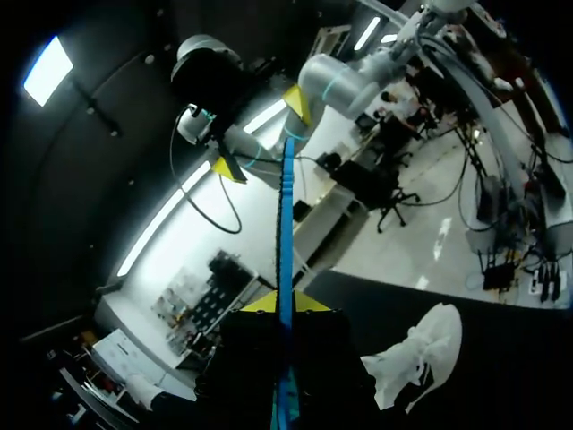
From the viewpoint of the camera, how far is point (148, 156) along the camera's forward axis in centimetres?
237.9

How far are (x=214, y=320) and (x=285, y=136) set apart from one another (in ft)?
9.517

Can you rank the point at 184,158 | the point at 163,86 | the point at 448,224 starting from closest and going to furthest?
the point at 448,224, the point at 163,86, the point at 184,158

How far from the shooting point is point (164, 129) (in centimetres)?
227.8

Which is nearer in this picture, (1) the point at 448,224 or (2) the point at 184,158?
(1) the point at 448,224

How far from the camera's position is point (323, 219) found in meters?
3.532

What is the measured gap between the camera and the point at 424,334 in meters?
0.197

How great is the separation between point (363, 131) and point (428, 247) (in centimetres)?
348.8

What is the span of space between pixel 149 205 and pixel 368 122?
4881mm

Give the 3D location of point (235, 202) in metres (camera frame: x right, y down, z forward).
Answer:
(-0.899, -0.294, 3.187)

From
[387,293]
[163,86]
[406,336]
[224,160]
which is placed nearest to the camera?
[224,160]

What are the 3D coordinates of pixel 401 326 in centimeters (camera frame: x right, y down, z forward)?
(25.4, 23.6, 31.4)

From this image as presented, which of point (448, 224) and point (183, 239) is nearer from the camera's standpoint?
point (448, 224)

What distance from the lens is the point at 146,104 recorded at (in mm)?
1572

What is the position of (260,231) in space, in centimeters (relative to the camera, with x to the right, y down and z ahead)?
(-45.4, 19.8, 317.9)

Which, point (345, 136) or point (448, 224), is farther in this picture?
point (345, 136)

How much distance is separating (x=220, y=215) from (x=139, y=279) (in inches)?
85.16

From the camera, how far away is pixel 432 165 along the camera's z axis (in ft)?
6.379

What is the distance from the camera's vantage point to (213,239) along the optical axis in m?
3.037

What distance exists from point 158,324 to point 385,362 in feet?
13.249

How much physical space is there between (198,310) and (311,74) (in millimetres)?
3122

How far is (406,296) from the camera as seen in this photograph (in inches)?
14.48

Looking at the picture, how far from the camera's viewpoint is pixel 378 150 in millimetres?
3087
